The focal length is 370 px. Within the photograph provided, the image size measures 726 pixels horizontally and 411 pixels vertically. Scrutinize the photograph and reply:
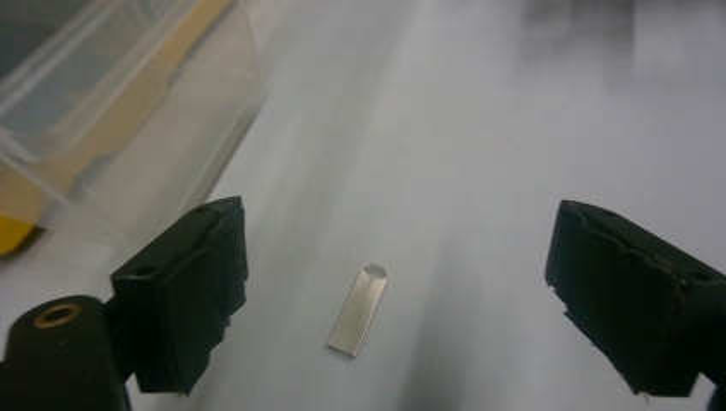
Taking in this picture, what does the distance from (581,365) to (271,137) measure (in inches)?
7.10

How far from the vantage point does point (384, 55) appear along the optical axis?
0.24 meters

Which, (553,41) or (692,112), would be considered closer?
(692,112)

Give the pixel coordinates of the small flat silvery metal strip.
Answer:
(358, 309)

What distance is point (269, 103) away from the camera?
0.22 meters

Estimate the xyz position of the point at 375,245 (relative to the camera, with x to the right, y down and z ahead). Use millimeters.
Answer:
(6, 18, 171)

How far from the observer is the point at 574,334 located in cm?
14.6

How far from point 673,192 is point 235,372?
0.21 m

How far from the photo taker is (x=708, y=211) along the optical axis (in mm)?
171

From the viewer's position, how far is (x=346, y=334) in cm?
15.0

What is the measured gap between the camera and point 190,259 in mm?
69

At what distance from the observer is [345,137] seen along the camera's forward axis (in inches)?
8.11

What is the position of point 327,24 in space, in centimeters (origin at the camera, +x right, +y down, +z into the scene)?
(-2.5, -12.8, 26.2)

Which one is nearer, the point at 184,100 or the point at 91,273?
the point at 184,100

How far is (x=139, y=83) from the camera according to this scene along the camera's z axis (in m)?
0.12

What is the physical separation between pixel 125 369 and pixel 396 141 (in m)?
0.16

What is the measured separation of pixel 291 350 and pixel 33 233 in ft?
0.48

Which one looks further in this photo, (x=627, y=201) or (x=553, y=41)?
(x=553, y=41)
